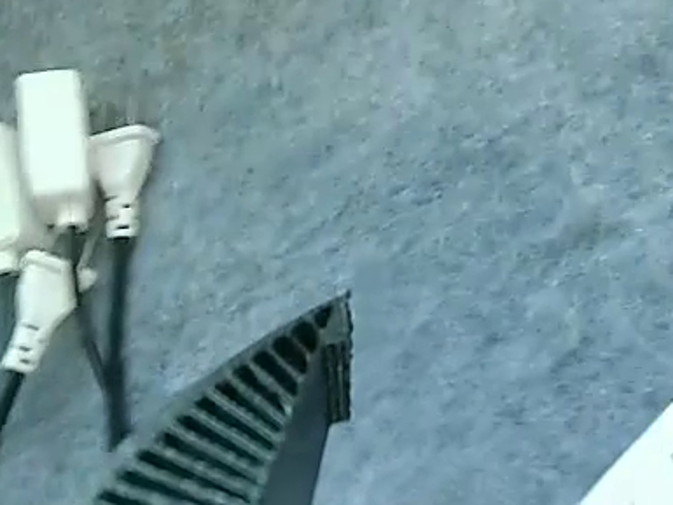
Report the depth value at the spot at pixel (520,121). Roughly is fine. Answer: About 25 cm
How much distance separates the camera from the spot at pixel (589,119)? Roughly is fine. Answer: About 24 cm
I want to know how far the spot at pixel (507,275) is from the camera. Roughly is fine. Answer: About 24 cm
Is the spot at pixel (506,124) less than 40 cm away from where the picture was taken? True or false? Answer: True
